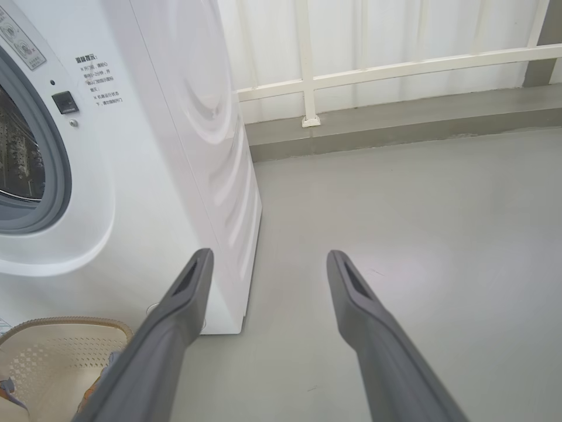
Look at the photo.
The distance from the camera to the spot at (356,148) exceeds that to the spot at (557,299) by 56.7 cm.
Between the spot at (246,60) and the spot at (219,307), the more distant from the lens is the spot at (246,60).
The spot at (468,368) has a depth from the camera of 45.1 cm.
Out of the spot at (188,150) and the spot at (424,65), the one further from the camera is the spot at (424,65).
The actual distance between the spot at (246,60) and the spot at (356,148) is close to 51.0 cm.
